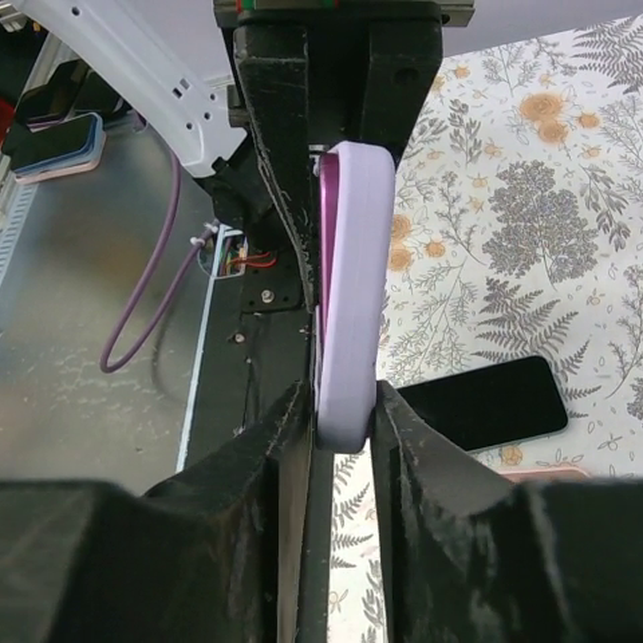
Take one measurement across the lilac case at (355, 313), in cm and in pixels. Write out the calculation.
Real span ≈ 7.0 cm
Edges: (354, 452), (358, 144)
Apparent span = √((358 - 354)² + (452 - 144)²) = 308 px
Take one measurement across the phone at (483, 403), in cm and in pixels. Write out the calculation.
Real span ≈ 6.8 cm
Edges: (475, 369), (493, 445)
Apparent span = √((493 - 475)² + (445 - 369)²) = 78 px
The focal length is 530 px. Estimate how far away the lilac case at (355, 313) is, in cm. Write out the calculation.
Depth = focal length · real span / apparent span = 530 · 7.0 / 308 = 12.0 cm
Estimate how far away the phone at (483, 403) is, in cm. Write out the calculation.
Depth = focal length · real span / apparent span = 530 · 6.8 / 78 = 46.2 cm
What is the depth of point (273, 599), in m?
0.084
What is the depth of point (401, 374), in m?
0.496
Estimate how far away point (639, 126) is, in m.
0.540
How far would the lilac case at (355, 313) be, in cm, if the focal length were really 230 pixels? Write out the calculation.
Depth = focal length · real span / apparent span = 230 · 7.0 / 308 = 5.2 cm
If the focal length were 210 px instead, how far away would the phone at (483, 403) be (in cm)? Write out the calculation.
Depth = focal length · real span / apparent span = 210 · 6.8 / 78 = 18.3 cm
